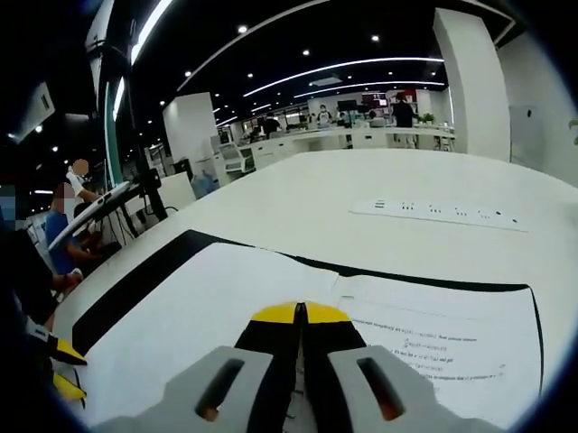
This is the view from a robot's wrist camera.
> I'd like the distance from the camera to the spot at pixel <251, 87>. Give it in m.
4.545m
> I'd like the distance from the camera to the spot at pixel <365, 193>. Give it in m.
0.310m
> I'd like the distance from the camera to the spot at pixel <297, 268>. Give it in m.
0.166m
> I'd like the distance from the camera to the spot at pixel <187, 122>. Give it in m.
3.529m
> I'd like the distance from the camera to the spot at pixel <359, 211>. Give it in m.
0.255m
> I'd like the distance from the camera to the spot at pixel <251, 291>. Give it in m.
0.150m
